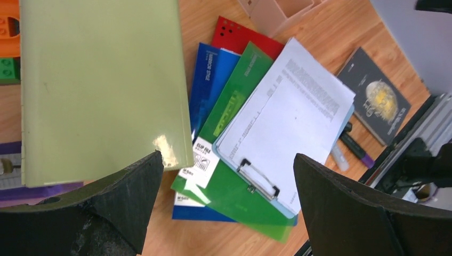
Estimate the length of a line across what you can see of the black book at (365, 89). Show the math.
Physical size: about 21.8 cm
Edge pixels: (344, 65), (399, 128)
Size in pixels = sqrt((399 - 344)^2 + (128 - 65)^2) = 84 px
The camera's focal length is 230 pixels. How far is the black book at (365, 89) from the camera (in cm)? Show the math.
Distance = focal length * physical size / size in pixels = 230 * 21.8 / 84 = 59.7 cm
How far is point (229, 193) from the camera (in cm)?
40.1
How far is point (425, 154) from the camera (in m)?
0.610
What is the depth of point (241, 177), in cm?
41.3
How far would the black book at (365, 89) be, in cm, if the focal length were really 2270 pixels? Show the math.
Distance = focal length * physical size / size in pixels = 2270 * 21.8 / 84 = 589.1 cm
